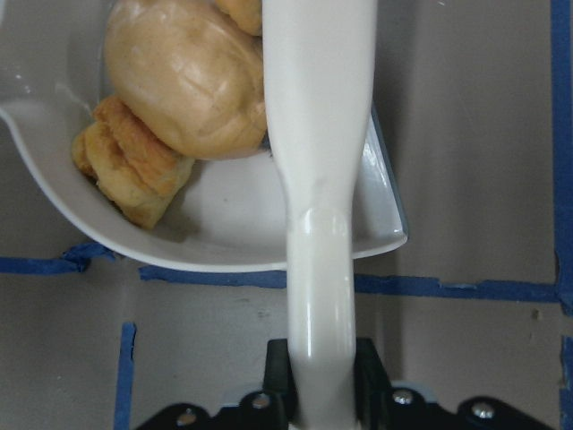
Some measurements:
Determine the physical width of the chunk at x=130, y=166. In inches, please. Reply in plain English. To fit around the chunk at x=130, y=166, the fingers should spread 1.6 in.
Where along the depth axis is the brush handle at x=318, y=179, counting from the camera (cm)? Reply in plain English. The brush handle at x=318, y=179 lies at roughly 14.5 cm from the camera.
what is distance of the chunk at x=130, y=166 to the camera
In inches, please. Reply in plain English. The depth of the chunk at x=130, y=166 is 8.3 in.
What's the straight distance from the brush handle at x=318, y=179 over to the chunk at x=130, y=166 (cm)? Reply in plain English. A straight line from the brush handle at x=318, y=179 to the chunk at x=130, y=166 would be 11.2 cm long.
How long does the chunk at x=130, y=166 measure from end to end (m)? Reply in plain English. The longest measurement of the chunk at x=130, y=166 is around 0.057 m.
